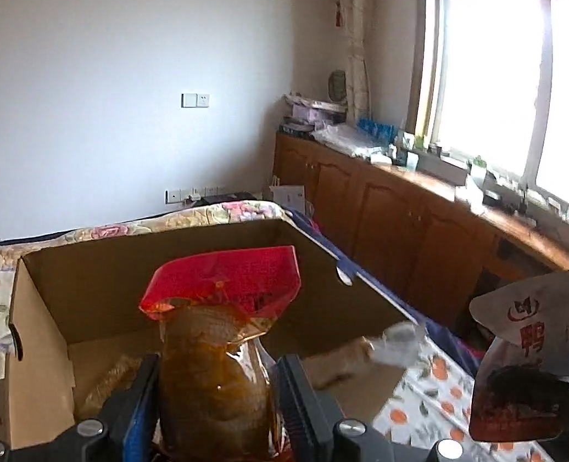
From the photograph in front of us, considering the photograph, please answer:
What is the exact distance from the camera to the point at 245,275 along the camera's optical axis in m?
0.12

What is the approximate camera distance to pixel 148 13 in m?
1.47

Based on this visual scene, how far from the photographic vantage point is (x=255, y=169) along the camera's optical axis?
2.31 meters

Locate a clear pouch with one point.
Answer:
(217,386)

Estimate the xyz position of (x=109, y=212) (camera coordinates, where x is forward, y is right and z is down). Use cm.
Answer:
(182.5, -103.3, -13.7)

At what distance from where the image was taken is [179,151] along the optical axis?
76.41 inches

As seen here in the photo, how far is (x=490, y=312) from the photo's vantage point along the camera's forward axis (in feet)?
0.48

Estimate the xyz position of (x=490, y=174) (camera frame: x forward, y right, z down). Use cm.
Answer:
(147.8, 106.3, -31.7)

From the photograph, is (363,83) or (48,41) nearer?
(48,41)

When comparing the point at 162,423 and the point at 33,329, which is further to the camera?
the point at 33,329

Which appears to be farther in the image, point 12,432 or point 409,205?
point 409,205

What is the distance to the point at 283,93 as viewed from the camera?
2.18 meters

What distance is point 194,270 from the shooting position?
0.390ft

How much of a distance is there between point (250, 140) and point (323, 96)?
681mm

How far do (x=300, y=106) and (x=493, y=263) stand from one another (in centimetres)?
148.3

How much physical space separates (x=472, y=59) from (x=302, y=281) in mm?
1957

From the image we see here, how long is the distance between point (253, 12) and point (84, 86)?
1110 millimetres

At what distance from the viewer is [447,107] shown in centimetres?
178.7
